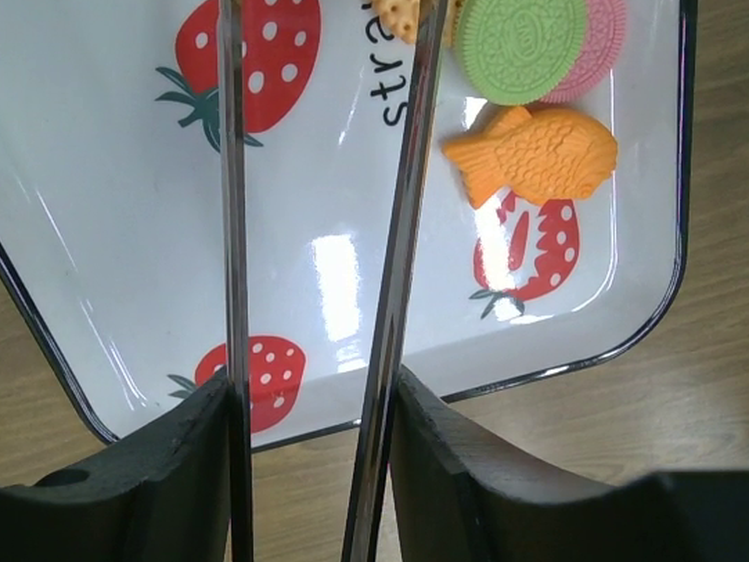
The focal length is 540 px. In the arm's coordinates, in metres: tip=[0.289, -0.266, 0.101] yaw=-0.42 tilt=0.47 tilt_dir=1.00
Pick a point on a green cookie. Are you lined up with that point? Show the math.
Green cookie: at (539, 35)
Where the gripper would land: (299, 273)
Offset right in the image ~ 0.081 m
Offset up in the image ~ 0.089 m
Image right, in the arm's axes = (cos(yaw), sin(yaw)) = (cos(-0.42), sin(-0.42)) = (0.913, -0.408)
Image up, in the arm's axes = (-sin(yaw), cos(yaw)) = (0.408, 0.913)
Move = offset right * image right + offset up * image up = 0.081 * (0.913, -0.408) + 0.089 * (0.408, 0.913) = (0.110, 0.048) m
Goal = tip + move = (0.289, -0.266) + (0.110, 0.048) = (0.399, -0.218) m
Length of the move = sqrt(0.110**2 + 0.048**2) = 0.120 m
Lined up (within 0.02 m)? 0.120 >= 0.02, so no
